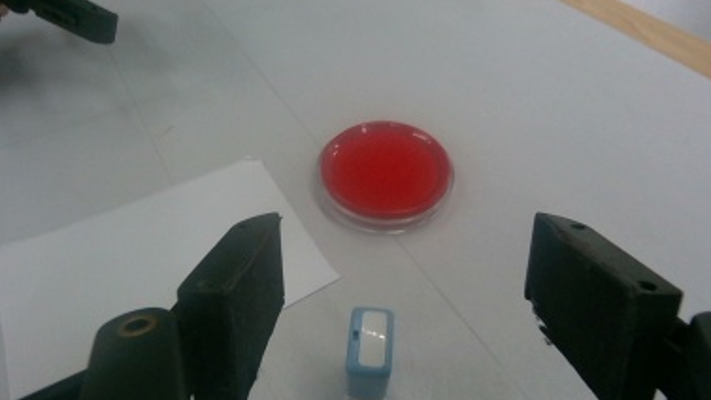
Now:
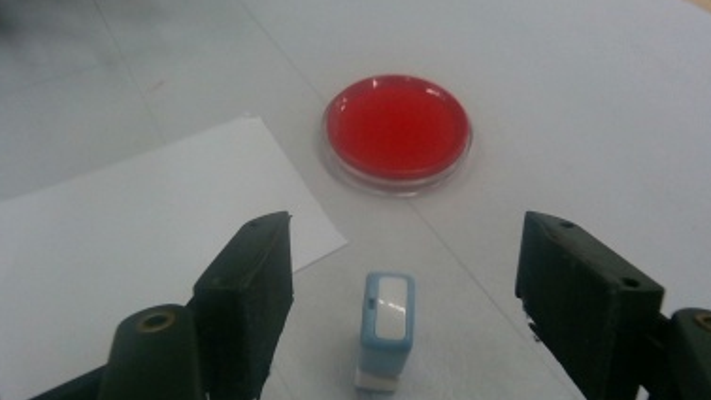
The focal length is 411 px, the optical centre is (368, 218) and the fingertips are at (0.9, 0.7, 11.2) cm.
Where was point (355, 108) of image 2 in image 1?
[347, 152]
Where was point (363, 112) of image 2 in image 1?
[354, 155]
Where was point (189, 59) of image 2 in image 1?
[196, 105]
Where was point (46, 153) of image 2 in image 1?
[62, 194]
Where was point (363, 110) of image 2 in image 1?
[354, 154]
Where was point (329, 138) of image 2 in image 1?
[323, 180]
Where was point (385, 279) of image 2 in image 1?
[368, 313]
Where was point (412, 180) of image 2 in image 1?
[399, 218]
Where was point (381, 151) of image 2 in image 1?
[371, 192]
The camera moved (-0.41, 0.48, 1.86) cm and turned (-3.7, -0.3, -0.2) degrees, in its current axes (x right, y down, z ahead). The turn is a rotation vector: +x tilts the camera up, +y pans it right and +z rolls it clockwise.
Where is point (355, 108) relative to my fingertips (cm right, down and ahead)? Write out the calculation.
Match in image 1: (347, 152)
Lens distortion: small
Without the rotation = (347, 152) rotated by (3.7, 0.3, 0.2) degrees = (349, 124)
Parallax in y = 124 - 108 = 16 px
Pixels from centre = 124 - 218 = -94 px
Depth = (focal length * move down - pixels from centre * move ahead) / parallax = (411 * 0.48 - (-94) * 1.86) / 16 = (197.28 - (-174.84)) / 16 = 372.12 / 16 = 23.3 cm
Right of the camera = (x - centre x) * depth / focal length = (355 - 368) * 23.3 / 411 = -0.7 cm
Down from the camera = (y - centre y) * depth / focal length = (108 - 218) * 23.3 / 411 = -6.2 cm
Offset = (right, down, depth) - fingertips = (-0.7, -6.2, 23.3) - (0.9, 0.7, 11.2) = (-1.6, -6.9, 12.1) cm
If I closed now, would that point be between the fingertips? no
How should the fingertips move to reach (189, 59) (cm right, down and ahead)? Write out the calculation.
Match in image 1: (196, 105)
Lens distortion: small
Without the rotation = (196, 105) rotated by (3.7, 0.3, 0.2) degrees = (196, 76)
Parallax in y = 76 - 59 = 17 px
Pixels from centre = 76 - 218 = -142 px
Depth = (focal length * move down - pixels from centre * move ahead) / parallax = (411 * 0.48 - (-142) * 1.86) / 17 = (197.28 - (-264.12)) / 17 = 461.4 / 17 = 27.1 cm
Right of the camera ≈ -11.9 cm
Down from the camera ≈ -10.6 cm
Offset = (right, down, depth) - fingertips = (-11.9, -10.6, 27.1) - (0.9, 0.7, 11.2) = (-12.8, -11.3, 15.9) cm
If I closed now, would that point be between the fingertips? no
